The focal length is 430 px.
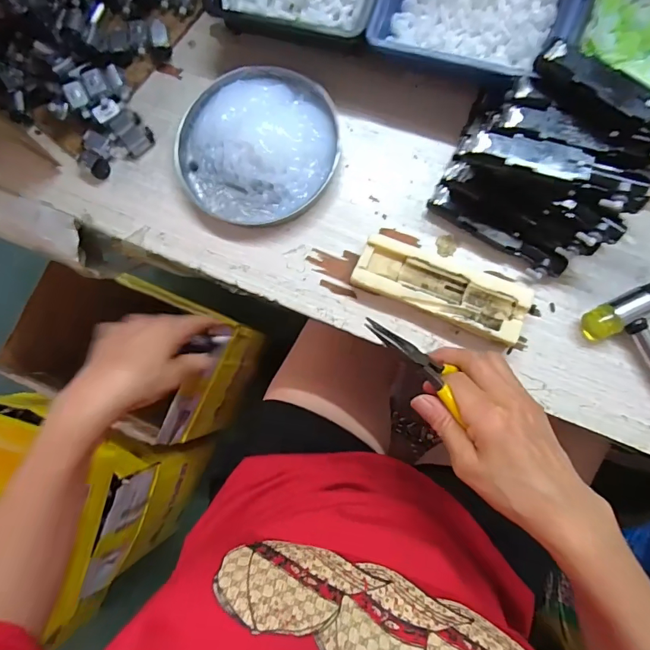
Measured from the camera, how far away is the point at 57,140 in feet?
1.369

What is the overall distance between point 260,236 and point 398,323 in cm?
14.7

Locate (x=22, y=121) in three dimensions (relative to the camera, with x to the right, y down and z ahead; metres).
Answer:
(-0.295, -0.198, 0.420)

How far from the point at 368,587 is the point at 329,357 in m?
0.301

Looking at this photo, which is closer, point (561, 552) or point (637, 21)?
point (561, 552)

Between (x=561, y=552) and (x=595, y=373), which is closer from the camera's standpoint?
(x=561, y=552)

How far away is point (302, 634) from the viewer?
21.0 cm

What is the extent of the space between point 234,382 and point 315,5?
0.671 m

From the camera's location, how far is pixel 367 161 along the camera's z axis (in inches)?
15.24

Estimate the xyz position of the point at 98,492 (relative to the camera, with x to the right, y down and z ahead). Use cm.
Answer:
(-31.3, 23.2, 59.5)

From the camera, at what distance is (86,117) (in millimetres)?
397

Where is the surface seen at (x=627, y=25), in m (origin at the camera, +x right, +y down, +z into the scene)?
(0.234, -0.232, 0.334)

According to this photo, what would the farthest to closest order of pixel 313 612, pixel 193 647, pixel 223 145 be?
pixel 223 145 → pixel 313 612 → pixel 193 647

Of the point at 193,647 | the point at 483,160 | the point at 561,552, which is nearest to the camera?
the point at 193,647

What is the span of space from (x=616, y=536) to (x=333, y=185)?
12.96 inches

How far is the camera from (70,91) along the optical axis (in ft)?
1.266

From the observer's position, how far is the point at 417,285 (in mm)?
356

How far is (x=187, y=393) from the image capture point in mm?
677

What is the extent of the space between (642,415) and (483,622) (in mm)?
208

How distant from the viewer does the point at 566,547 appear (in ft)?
0.808

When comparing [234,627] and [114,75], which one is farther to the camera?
[114,75]

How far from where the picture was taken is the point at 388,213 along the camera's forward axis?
0.378 metres

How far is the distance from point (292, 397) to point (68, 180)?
12.51 inches
